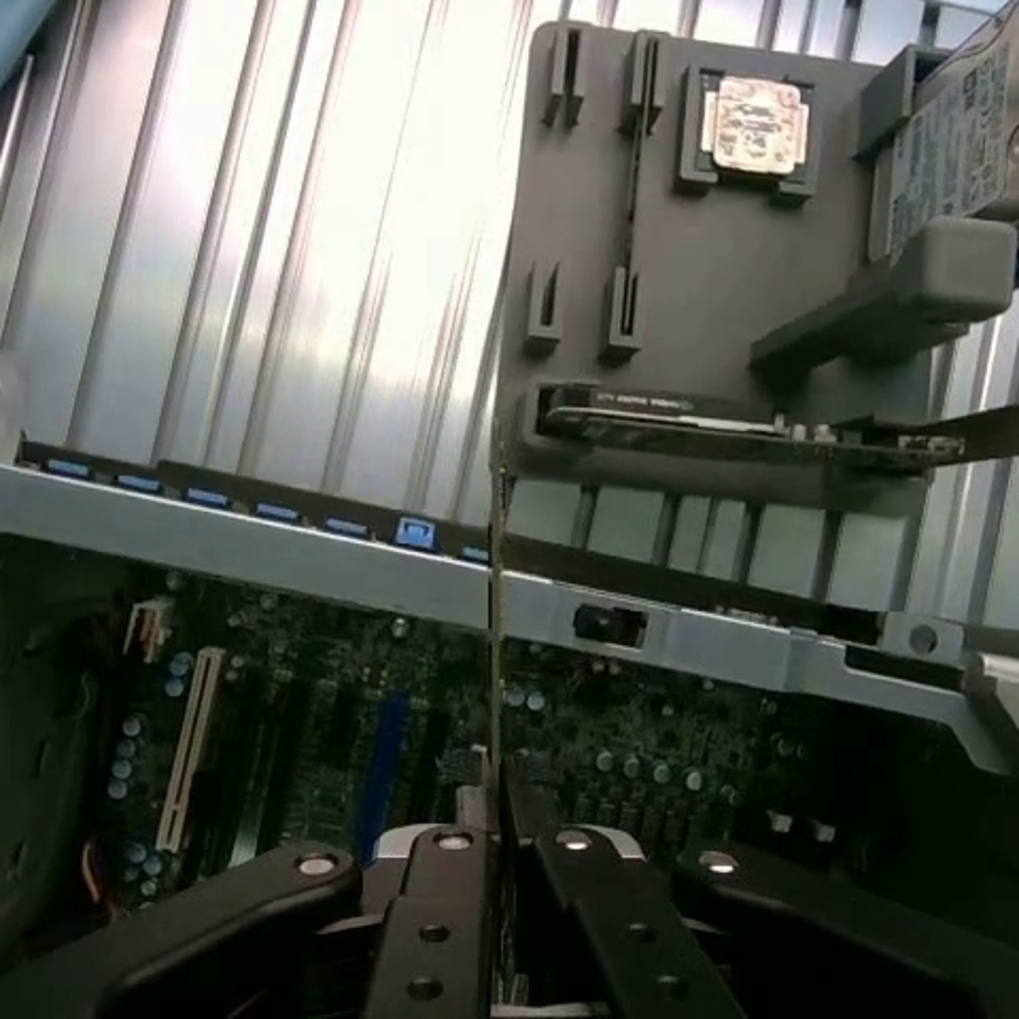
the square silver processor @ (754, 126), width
4.9 cm
